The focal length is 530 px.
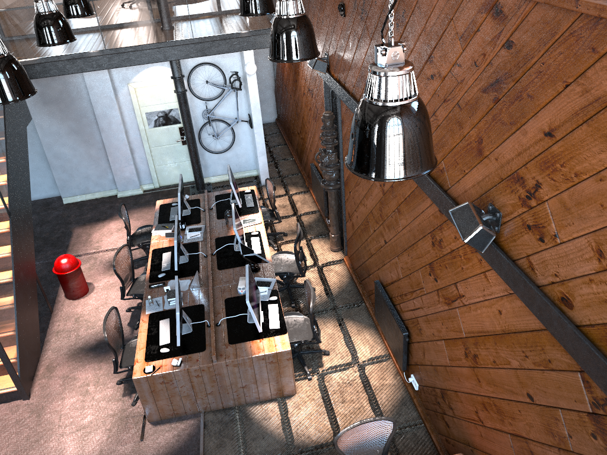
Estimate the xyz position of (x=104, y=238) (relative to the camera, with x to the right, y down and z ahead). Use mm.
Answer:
(-3647, 200, 9610)

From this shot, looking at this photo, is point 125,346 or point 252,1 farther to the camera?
point 125,346

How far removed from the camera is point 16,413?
6320 millimetres

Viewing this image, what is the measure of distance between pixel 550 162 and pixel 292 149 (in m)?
9.58

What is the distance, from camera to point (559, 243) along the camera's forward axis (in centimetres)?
290

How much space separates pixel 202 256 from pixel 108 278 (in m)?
2.01

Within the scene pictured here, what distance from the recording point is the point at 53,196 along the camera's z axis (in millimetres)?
11226

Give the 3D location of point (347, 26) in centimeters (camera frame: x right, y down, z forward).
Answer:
(51, -234, 613)

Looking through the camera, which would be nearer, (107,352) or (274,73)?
(107,352)

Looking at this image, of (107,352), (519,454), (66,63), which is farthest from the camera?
(66,63)

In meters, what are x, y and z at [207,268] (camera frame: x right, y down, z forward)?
(-1.33, 0.56, 7.30)

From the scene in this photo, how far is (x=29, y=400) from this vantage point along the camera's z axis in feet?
21.3

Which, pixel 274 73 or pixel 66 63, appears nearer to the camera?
pixel 66 63

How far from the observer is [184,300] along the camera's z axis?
6730 millimetres

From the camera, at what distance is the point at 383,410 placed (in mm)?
5939

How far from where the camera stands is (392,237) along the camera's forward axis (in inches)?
232

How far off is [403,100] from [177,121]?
8929 mm

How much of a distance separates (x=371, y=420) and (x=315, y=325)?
1879mm

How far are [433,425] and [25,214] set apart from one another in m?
6.14

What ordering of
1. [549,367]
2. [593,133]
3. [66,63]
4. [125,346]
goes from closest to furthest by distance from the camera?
[593,133], [549,367], [125,346], [66,63]

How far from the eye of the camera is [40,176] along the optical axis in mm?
10958

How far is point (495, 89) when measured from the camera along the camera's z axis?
3.24 m

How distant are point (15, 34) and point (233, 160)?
4.54 meters
